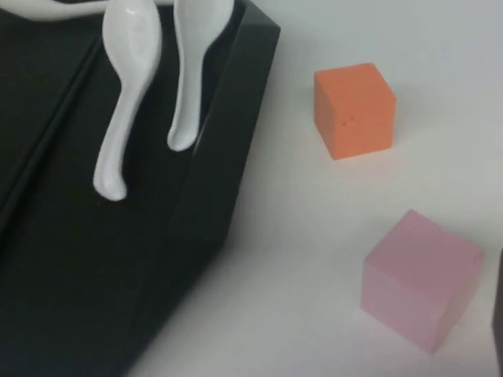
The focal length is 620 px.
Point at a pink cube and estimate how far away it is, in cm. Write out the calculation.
Location: (421, 279)
Opposite edges: (386, 325), (450, 232)
Apparent size = √((450 - 386)² + (325 - 232)²) = 113 px
Actual size ≈ 4.6 cm
Depth = focal length · actual size / apparent size = 620 · 4.6 / 113 = 25.2 cm
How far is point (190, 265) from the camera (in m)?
0.251
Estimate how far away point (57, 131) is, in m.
0.348
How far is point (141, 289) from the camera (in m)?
0.271
